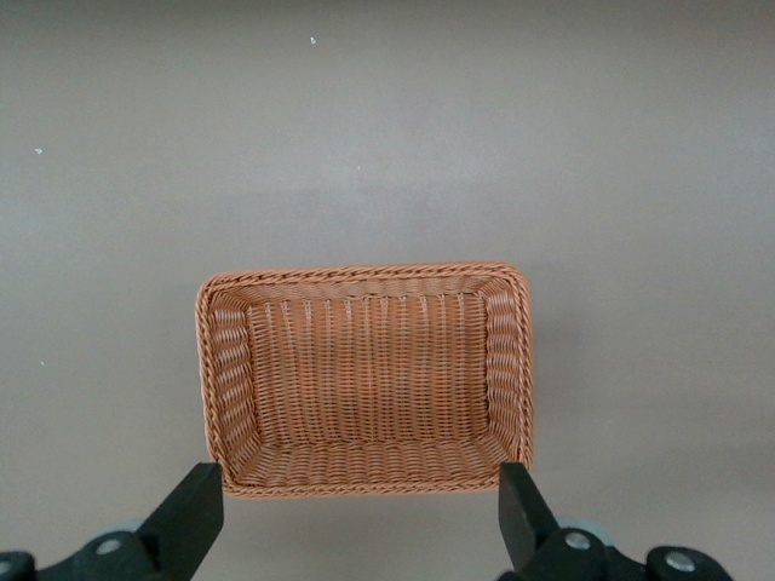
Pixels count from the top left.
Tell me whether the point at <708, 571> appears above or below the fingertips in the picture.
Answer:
Below.
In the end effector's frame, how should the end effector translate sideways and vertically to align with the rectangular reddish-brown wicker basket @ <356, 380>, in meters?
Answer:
Left by 0.031 meters, down by 0.070 meters.
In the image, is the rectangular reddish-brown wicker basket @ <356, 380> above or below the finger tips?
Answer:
Above.
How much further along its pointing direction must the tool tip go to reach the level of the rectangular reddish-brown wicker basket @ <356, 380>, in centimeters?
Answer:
37.7 centimeters.
